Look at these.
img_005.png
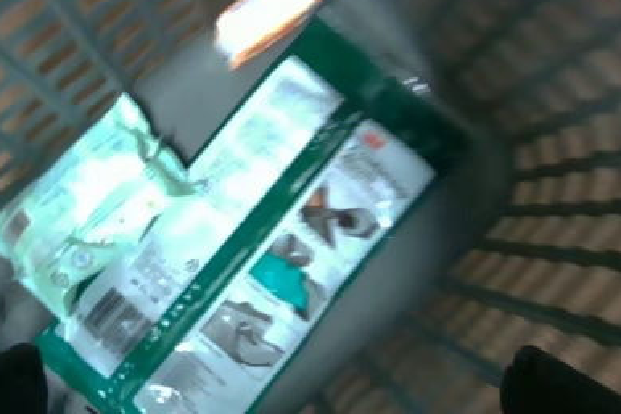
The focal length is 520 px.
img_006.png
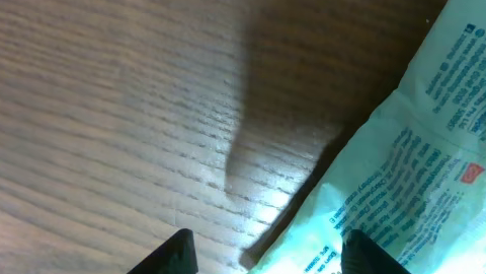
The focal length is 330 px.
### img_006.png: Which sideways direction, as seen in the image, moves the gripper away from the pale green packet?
left

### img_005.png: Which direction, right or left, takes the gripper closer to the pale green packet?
left

